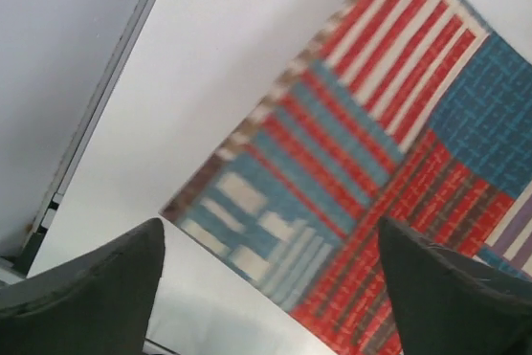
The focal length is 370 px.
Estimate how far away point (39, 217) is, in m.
0.447
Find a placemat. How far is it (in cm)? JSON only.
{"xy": [408, 115], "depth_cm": 33.1}
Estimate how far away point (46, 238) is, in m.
0.384
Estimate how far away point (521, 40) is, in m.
0.343
